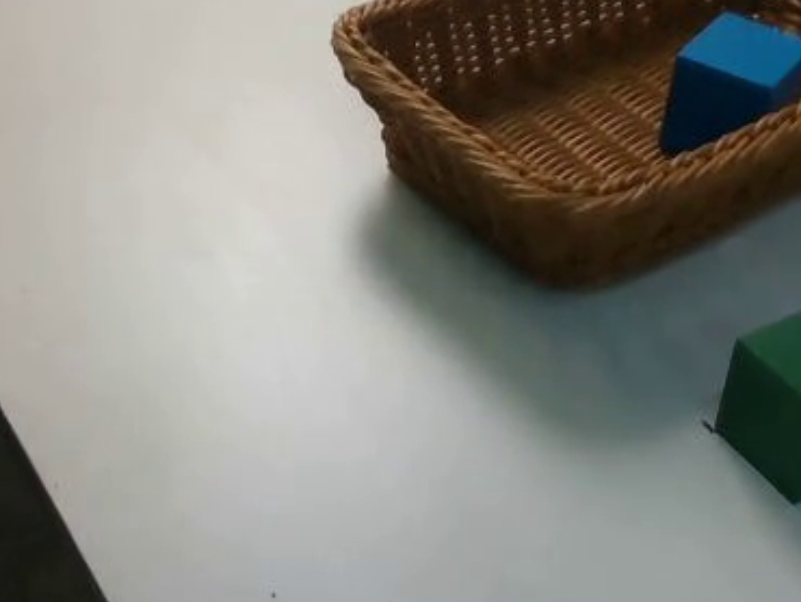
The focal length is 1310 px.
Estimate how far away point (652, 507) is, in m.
0.52
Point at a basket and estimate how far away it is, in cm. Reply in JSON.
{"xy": [455, 156], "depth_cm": 57.2}
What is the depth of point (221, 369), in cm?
56.9
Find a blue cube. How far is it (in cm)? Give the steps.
Position in the image: (737, 83)
Endpoints: (669, 102), (799, 37)
Span in the image = sqrt((799 - 669)^2 + (102 - 37)^2) = 145 px
Real span: about 6.7 cm
Depth = focal length * real span / span in the image = 1310 * 6.7 / 145 = 60.5 cm
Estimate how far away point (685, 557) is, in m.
0.50
